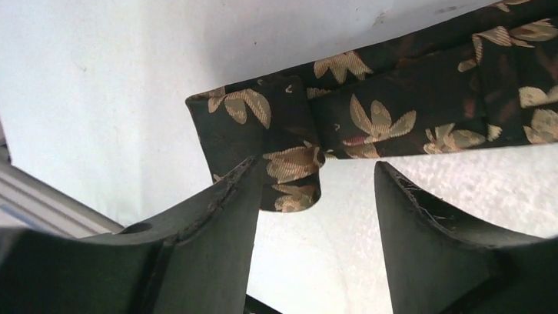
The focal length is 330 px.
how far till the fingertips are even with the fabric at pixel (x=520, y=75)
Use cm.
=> 2.0 centimeters.
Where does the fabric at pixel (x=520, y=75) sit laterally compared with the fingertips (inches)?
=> Right 3.3 inches.
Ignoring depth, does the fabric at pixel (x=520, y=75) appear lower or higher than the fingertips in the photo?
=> Higher.
